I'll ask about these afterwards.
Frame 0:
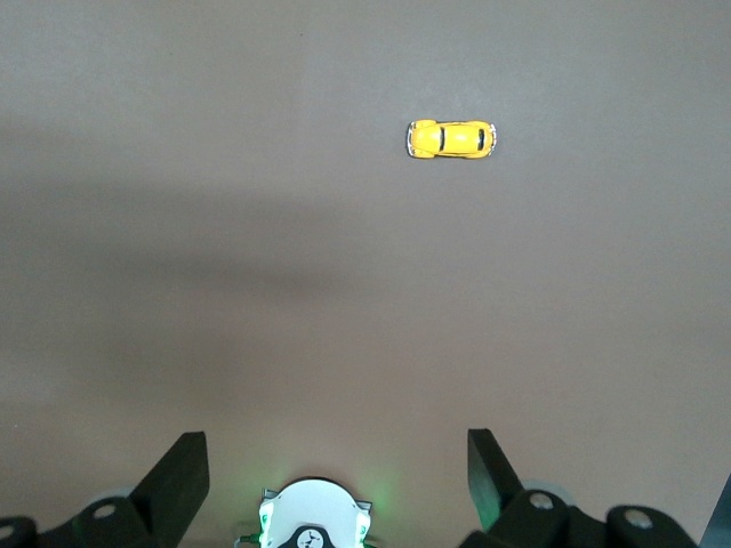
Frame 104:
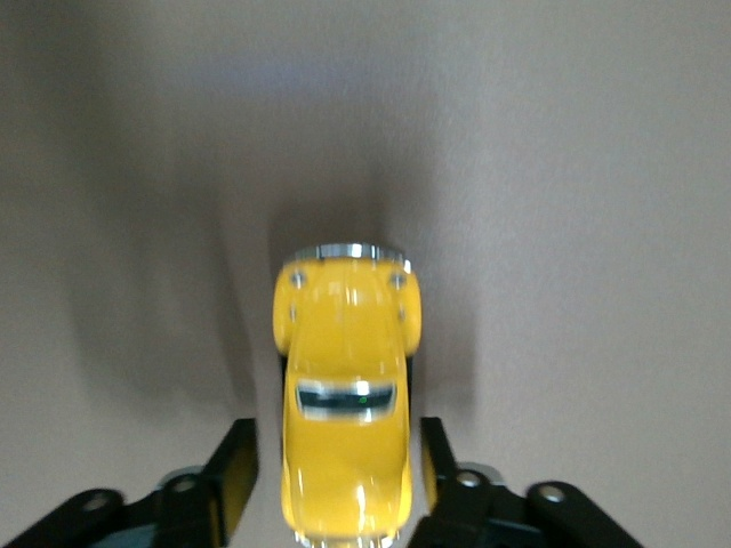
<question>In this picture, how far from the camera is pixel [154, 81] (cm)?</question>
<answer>Roughly 13.4 centimetres.</answer>
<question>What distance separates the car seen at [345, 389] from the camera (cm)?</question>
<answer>Roughly 12.6 centimetres.</answer>
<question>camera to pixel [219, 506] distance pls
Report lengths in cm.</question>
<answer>Roughly 11.8 centimetres.</answer>
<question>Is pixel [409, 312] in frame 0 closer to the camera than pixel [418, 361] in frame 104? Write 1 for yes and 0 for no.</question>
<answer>0</answer>
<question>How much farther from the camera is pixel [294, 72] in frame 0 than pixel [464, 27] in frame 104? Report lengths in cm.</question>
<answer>42.4 centimetres.</answer>
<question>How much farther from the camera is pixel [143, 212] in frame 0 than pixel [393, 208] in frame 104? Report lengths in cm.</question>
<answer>46.5 centimetres.</answer>
